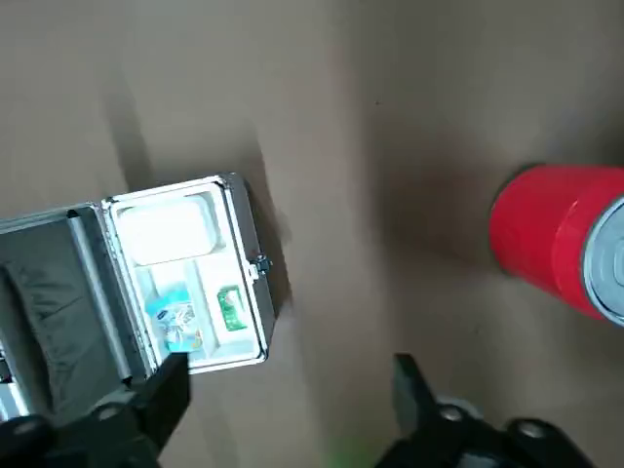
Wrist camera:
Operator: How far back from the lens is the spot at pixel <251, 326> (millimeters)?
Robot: 506
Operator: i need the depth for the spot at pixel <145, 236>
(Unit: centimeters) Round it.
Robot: 48
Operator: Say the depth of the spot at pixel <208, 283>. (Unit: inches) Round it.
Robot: 20
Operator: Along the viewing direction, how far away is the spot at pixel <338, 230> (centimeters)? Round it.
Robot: 59
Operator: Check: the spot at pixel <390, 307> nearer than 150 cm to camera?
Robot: Yes.
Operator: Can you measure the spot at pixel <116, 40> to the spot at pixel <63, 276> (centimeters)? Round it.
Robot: 34
